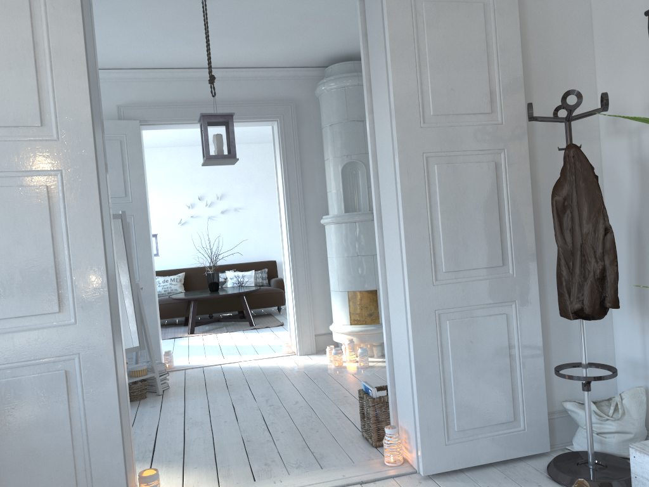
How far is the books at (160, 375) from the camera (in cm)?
464.4
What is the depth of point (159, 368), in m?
4.628
